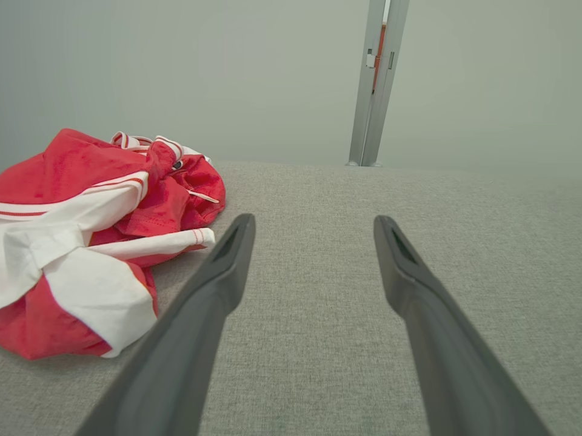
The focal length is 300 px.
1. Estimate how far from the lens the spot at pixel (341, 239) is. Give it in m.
0.285 m.
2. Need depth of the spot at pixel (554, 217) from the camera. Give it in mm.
327 mm.
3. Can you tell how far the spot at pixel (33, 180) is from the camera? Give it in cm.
25.6 cm.
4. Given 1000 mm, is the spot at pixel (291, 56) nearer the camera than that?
Yep.
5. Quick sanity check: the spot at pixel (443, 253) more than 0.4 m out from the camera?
Nope.
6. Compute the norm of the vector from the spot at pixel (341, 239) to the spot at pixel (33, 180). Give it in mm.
279 mm.
